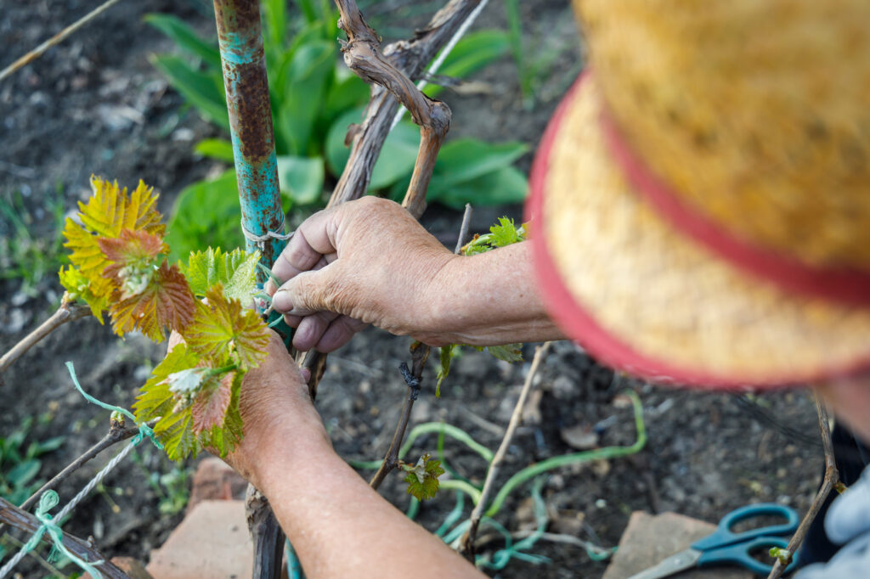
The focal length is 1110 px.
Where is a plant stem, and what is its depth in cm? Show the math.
Position in the image: (502, 451)
Edge pixels: (464, 552), (545, 341)
Span in the image = √((545 - 464)² + (552 - 341)²) = 226 px
Actual span ≈ 22.3 cm
Distance = focal length × actual span / span in the image = 1110 × 22.3 / 226 = 109.5 cm
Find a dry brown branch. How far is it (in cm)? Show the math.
Position in the image: (413, 384)
Edge pixels: (376, 487), (471, 206)
Span in the image = √((471 - 376)² + (487 - 206)²) = 297 px
Actual span ≈ 25.6 cm
Distance = focal length × actual span / span in the image = 1110 × 25.6 / 297 = 95.7 cm
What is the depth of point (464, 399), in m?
1.43
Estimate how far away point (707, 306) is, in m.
0.61
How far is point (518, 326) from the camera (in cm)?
91.2
